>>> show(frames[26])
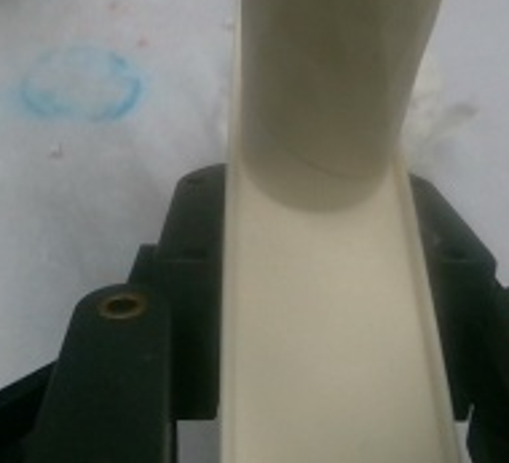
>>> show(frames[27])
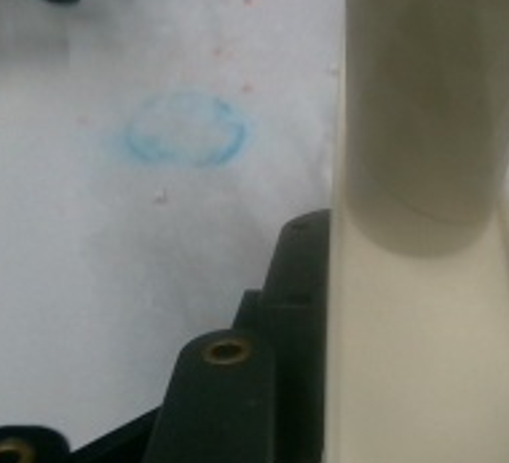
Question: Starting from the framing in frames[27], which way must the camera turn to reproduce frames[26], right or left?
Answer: right

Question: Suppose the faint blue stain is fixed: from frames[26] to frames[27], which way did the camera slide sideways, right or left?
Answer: left

